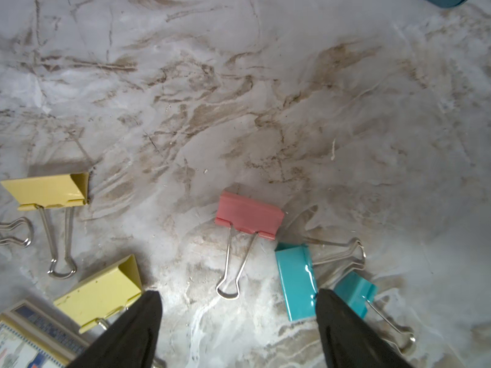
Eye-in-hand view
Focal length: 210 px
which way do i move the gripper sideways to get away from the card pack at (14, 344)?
right
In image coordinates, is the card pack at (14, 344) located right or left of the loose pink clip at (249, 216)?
left
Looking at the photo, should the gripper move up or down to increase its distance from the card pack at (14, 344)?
up
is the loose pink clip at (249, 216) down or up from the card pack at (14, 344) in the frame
up
